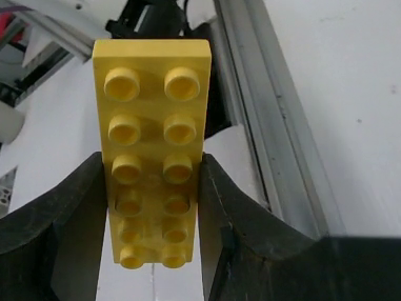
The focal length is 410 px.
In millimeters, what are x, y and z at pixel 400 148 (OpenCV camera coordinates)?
(165, -2, 355)

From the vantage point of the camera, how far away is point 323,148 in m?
0.402

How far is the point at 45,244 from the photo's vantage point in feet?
0.242

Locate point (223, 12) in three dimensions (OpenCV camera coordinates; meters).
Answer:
(0.035, -0.209, 0.612)

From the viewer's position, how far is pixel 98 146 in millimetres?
654

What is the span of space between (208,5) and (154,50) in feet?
1.819

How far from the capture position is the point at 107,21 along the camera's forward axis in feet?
1.458

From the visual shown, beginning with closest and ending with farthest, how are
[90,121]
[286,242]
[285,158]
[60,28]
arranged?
[286,242] → [285,158] → [90,121] → [60,28]

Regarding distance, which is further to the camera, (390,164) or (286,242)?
(390,164)

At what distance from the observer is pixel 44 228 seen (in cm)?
8.0

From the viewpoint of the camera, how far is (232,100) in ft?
1.635

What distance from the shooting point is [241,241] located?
75 mm

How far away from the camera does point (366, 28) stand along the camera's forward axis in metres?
0.426

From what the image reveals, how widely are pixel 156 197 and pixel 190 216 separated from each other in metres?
0.015

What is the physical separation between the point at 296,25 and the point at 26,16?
51.4cm

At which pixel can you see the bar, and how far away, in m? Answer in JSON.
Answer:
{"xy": [150, 164], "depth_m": 0.130}

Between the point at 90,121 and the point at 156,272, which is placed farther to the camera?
the point at 90,121

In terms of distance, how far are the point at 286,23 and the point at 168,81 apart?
1.432 ft
